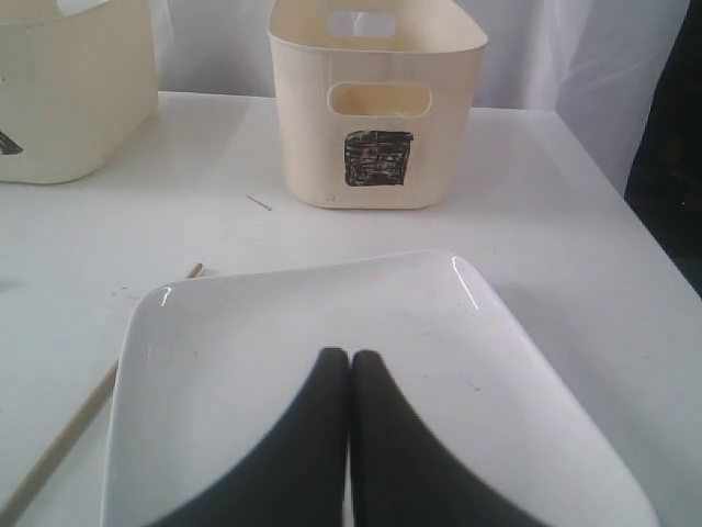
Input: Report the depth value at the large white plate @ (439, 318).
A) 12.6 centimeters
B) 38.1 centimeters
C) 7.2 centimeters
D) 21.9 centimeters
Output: B
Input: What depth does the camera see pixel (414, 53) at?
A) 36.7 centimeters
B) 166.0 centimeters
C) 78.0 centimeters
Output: A
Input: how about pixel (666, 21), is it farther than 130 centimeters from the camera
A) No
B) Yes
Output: A
